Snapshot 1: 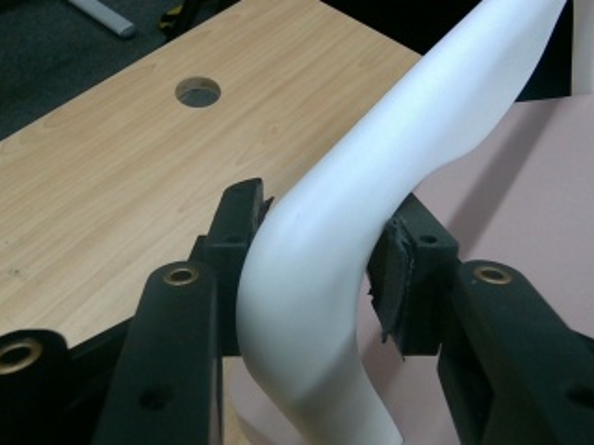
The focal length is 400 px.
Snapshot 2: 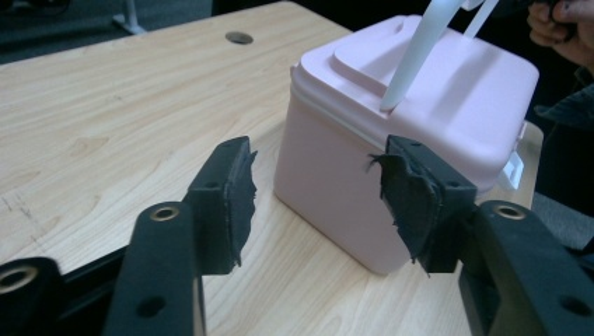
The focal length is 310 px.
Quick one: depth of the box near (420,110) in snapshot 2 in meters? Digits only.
0.185
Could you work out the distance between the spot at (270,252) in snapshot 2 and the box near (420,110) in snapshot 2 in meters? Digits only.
0.171
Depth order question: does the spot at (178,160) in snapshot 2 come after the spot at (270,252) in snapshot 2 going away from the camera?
yep
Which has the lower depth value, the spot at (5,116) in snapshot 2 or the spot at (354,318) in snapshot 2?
spot at (354,318) in snapshot 2
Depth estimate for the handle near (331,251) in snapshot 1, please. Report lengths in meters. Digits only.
0.087
